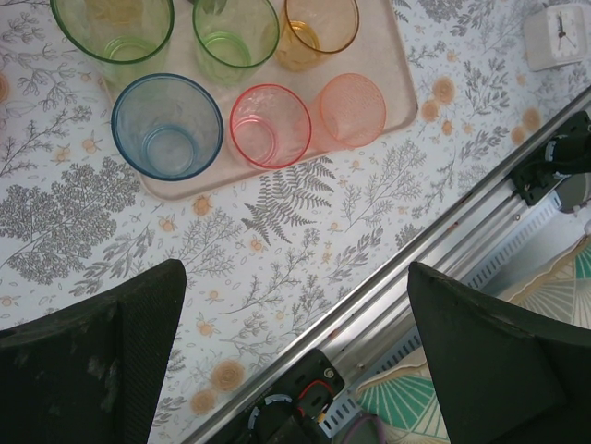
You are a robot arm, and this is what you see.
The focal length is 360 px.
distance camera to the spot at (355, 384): 49.6 cm
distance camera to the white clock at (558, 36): 56.1 cm
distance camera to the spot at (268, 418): 43.0 cm
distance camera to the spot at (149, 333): 11.2 cm
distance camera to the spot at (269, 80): 44.5 cm
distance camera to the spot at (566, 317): 45.7 cm
